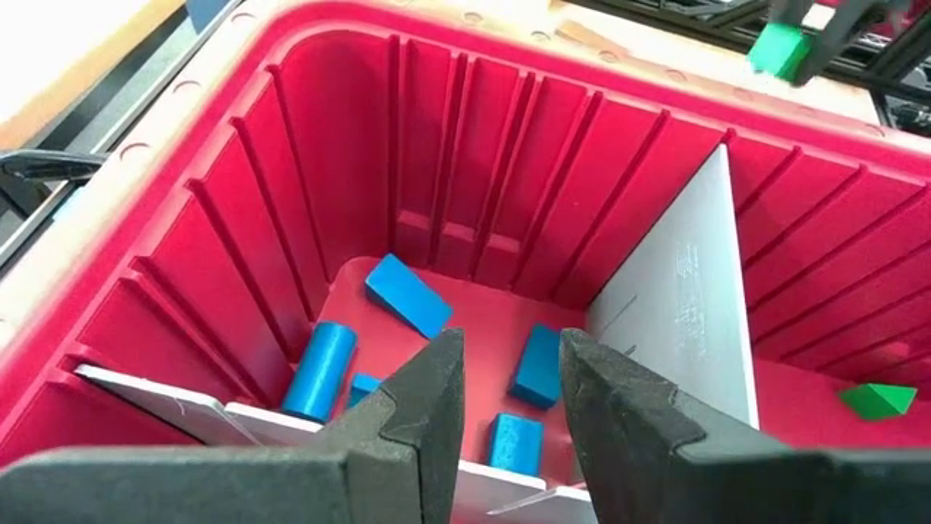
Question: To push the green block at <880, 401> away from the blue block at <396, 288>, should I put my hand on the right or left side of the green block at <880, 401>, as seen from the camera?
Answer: left

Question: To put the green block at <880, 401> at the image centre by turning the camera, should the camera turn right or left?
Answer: right

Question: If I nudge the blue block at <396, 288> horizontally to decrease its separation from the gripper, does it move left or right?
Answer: right

